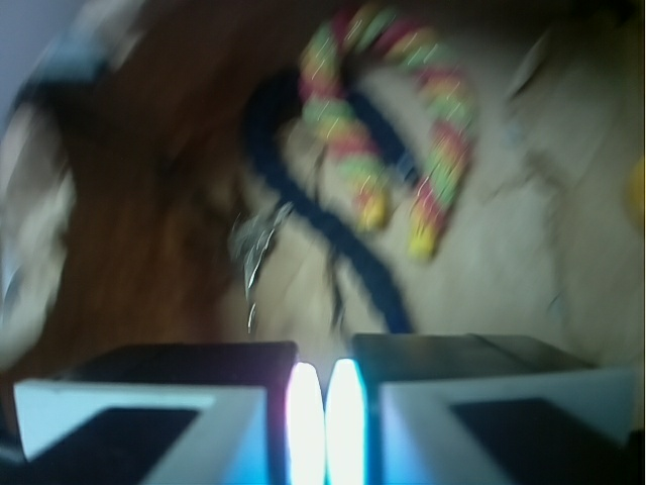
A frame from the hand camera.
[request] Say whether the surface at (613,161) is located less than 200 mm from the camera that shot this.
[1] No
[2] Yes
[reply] [2] Yes
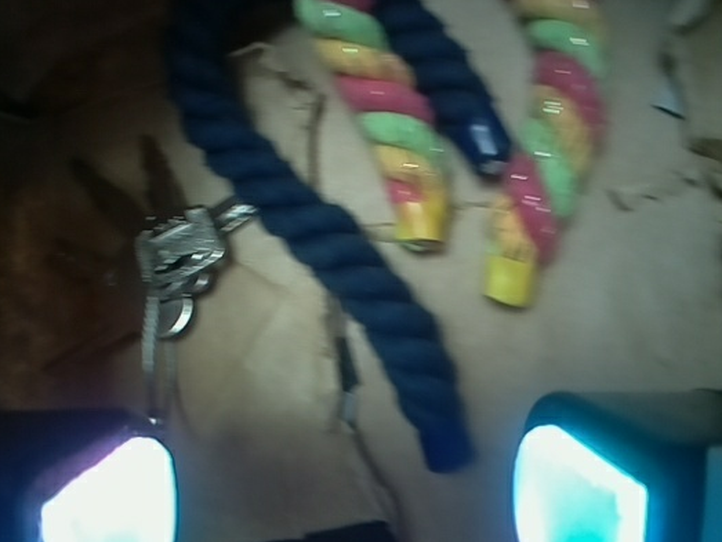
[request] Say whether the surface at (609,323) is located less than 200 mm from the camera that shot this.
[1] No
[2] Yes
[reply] [2] Yes
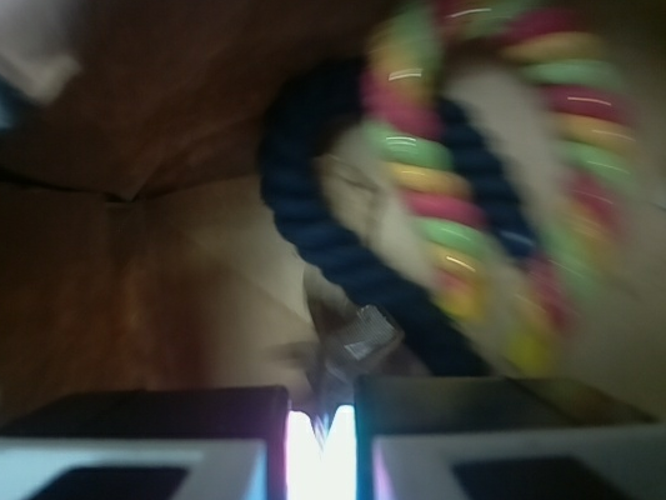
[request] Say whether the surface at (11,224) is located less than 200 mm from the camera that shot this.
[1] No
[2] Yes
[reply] [2] Yes
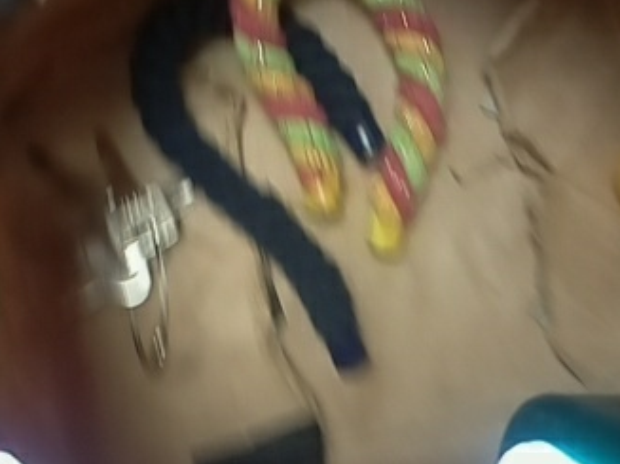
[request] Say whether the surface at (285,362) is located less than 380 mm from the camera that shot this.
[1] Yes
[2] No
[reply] [1] Yes
